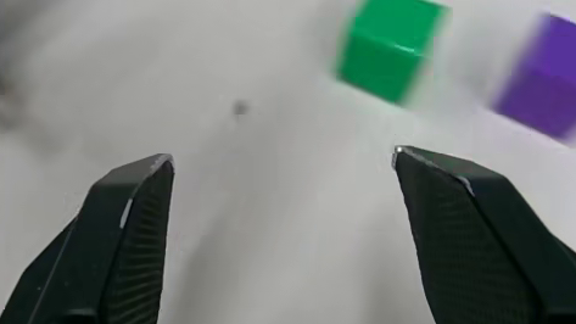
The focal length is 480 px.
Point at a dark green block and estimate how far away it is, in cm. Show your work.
Pixel: (390, 43)
Edge pixels: (350, 25), (426, 58)
Apparent span = √((426 - 350)² + (58 - 25)²) = 83 px
Actual span ≈ 2.7 cm
Depth = focal length · actual span / apparent span = 480 · 2.7 / 83 = 15.6 cm
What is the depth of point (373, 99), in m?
0.179
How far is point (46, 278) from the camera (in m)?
0.063
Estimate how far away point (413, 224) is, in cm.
9.4
